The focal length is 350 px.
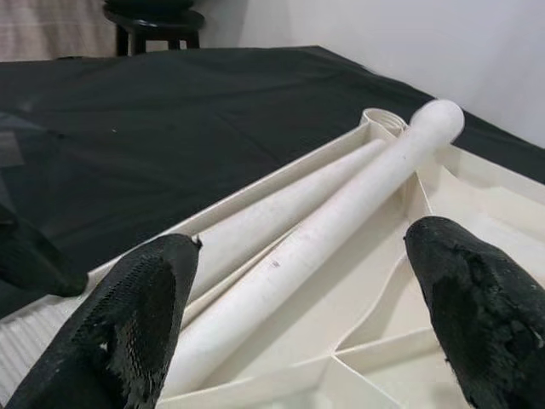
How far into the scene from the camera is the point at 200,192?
1.082 ft

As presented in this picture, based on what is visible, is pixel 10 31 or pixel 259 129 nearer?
pixel 259 129

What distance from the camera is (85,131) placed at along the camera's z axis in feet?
1.270

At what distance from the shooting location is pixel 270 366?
20.8 cm

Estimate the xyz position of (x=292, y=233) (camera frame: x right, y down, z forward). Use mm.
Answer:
(13, 23, 253)

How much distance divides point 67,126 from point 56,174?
9.3 cm

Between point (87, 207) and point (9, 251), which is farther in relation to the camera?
point (87, 207)

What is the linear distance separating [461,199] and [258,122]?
0.265 metres

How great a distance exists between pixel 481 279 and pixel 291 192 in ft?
0.728

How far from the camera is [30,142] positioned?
13.96 inches

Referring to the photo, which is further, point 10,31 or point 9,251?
point 10,31

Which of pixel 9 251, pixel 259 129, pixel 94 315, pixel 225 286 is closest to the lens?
pixel 94 315

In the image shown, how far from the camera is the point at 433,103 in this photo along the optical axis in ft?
1.217

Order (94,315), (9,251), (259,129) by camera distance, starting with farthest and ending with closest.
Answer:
(259,129), (9,251), (94,315)

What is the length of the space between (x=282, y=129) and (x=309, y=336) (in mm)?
302

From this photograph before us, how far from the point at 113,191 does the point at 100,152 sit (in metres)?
0.072

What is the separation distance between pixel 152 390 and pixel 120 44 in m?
1.099

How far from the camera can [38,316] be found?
0.575 feet

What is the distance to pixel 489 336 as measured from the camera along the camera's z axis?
2.61 inches

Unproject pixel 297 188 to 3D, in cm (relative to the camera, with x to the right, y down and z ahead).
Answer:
(1.9, -1.1, 29.5)

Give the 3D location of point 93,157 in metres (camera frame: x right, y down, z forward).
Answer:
(-0.186, -0.046, 0.352)

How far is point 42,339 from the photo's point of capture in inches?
6.55

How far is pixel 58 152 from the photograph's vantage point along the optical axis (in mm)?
350
